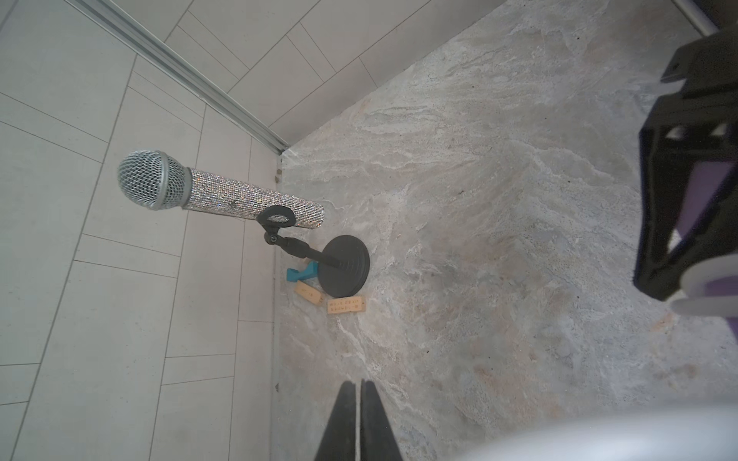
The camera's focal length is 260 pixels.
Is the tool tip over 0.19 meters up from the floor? Yes
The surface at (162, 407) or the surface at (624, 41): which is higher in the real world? The surface at (162, 407)
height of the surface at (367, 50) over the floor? 0.054 meters
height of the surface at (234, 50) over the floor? 0.215 meters
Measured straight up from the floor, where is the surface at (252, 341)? 0.046 meters
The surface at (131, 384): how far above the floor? 0.231 meters
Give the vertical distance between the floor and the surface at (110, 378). 0.254 meters
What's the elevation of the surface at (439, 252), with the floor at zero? 0.000 meters
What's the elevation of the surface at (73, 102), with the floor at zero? 0.375 meters
